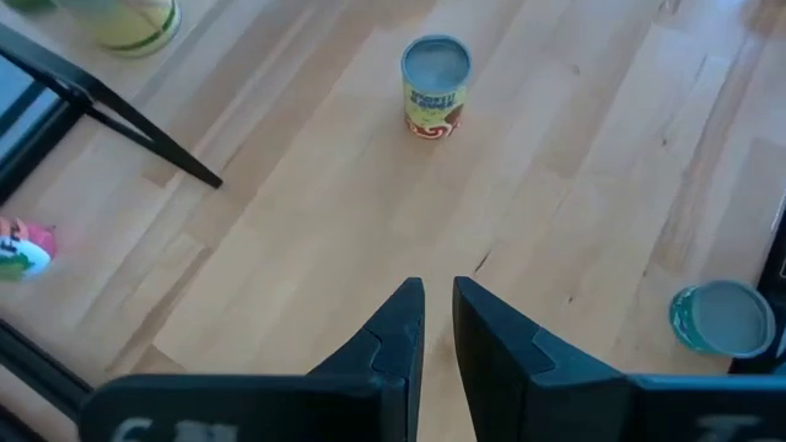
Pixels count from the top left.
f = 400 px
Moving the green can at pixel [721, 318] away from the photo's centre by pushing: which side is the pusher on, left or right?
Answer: left
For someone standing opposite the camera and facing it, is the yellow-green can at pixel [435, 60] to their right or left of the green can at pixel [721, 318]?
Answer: right
